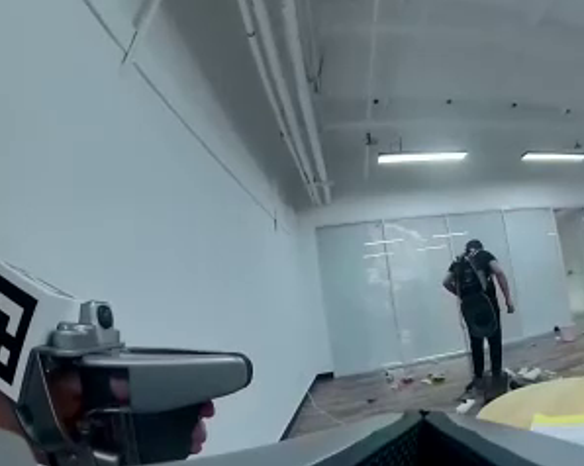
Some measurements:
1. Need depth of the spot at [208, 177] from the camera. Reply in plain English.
About 2.06 meters.
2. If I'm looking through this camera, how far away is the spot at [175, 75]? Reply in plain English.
I'd say 1.68 meters.
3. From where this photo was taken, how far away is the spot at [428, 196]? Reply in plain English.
4.54 meters from the camera.
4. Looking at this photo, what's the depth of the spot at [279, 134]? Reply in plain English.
About 3.85 meters from the camera.
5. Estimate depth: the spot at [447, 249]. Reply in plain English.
Estimated at 4.30 meters.
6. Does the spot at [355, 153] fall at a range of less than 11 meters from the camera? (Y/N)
Y.
